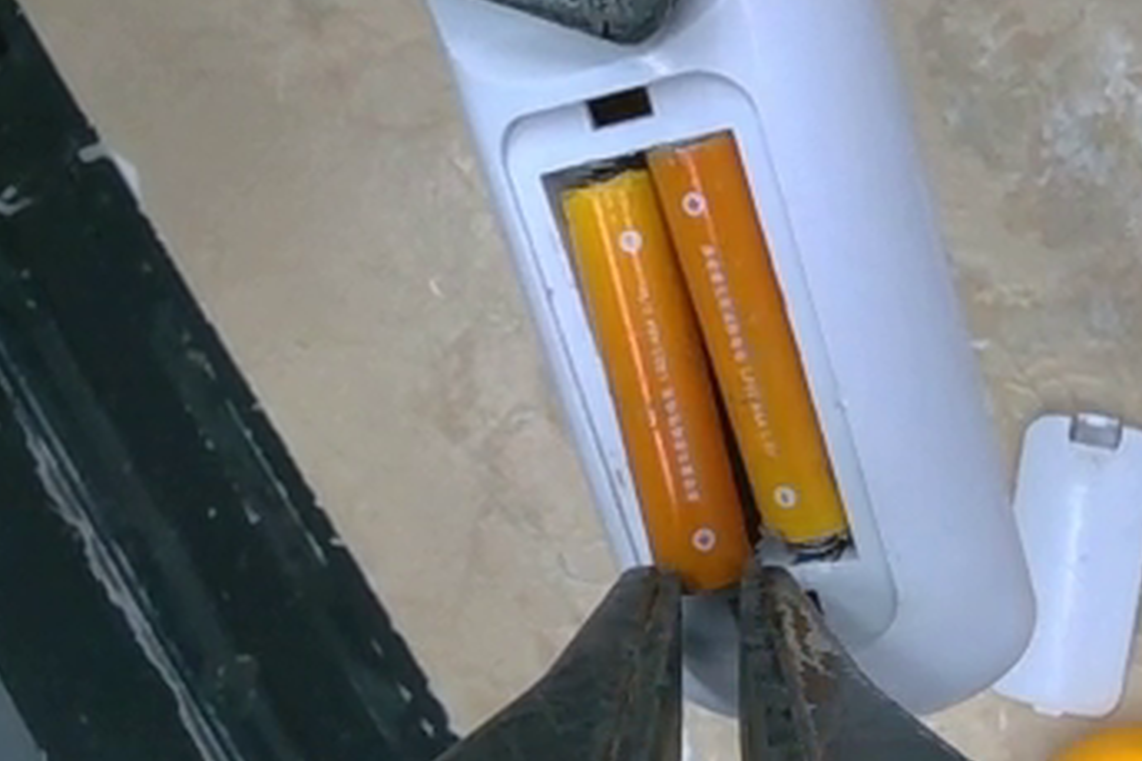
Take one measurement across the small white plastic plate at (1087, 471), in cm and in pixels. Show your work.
Real span ≈ 6.1 cm
Edge pixels: (1068, 711), (1096, 415)
Span in pixels = √((1096 − 1068)² + (711 − 415)²) = 297 px
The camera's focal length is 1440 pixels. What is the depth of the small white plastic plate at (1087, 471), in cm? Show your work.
Depth = focal length × real span / span in pixels = 1440 × 6.1 / 297 = 29.6 cm
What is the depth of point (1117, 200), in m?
0.288
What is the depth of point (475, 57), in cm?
13.8
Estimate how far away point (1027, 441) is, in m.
0.290
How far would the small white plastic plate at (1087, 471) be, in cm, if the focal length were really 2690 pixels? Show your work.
Depth = focal length × real span / span in pixels = 2690 × 6.1 / 297 = 55.2 cm
